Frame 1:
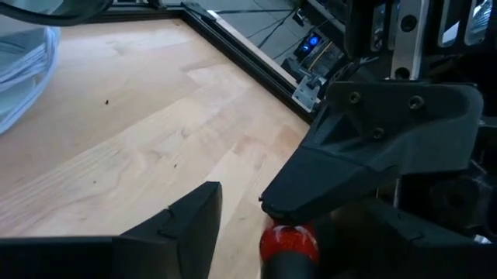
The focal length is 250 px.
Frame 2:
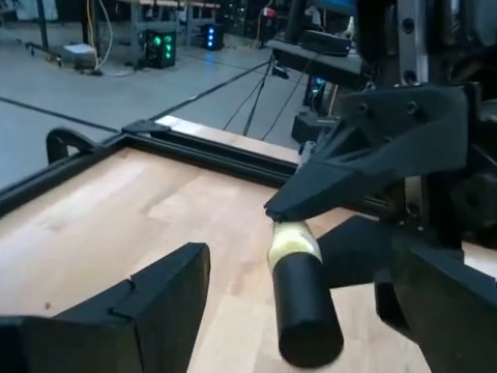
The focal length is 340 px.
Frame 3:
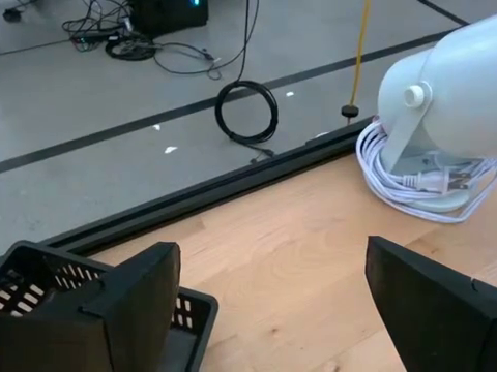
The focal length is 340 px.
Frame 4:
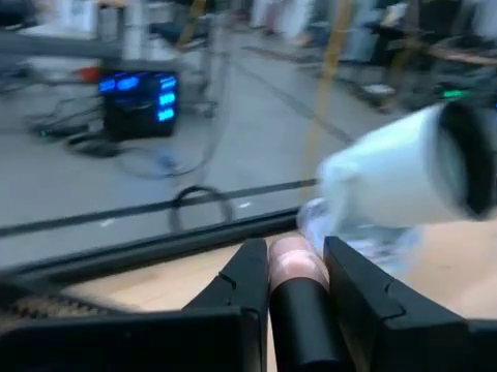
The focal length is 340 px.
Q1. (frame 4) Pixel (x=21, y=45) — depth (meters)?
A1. 1.947 m

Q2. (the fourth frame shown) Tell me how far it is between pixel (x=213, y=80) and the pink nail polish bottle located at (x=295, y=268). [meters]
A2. 3.409 m

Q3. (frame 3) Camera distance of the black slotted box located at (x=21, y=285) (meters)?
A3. 0.245 m

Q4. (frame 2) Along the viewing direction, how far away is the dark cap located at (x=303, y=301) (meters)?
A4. 0.078 m

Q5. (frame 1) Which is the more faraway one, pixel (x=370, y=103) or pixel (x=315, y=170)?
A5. pixel (x=370, y=103)

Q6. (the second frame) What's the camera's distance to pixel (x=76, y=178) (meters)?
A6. 0.453 m

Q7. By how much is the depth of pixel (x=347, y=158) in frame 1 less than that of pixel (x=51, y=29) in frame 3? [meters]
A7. 2.068 m

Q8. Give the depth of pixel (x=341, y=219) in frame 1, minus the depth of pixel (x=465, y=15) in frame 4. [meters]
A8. -3.733 m

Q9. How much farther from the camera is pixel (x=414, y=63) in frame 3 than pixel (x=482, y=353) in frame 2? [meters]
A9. 0.219 m

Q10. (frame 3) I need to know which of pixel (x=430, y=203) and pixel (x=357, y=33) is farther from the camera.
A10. pixel (x=357, y=33)

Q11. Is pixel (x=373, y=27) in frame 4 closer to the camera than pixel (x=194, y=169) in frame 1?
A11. no

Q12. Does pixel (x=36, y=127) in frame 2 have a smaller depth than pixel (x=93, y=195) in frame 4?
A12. no

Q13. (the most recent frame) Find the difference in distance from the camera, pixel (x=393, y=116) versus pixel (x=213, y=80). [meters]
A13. 0.519 m

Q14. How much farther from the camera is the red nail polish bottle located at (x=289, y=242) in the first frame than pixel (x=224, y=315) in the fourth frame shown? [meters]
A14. 0.036 m

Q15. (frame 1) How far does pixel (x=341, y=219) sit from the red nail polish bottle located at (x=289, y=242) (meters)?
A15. 0.031 m

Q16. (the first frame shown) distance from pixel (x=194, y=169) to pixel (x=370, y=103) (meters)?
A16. 0.203 m

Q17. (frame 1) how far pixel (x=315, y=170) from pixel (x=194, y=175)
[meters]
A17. 0.200 m

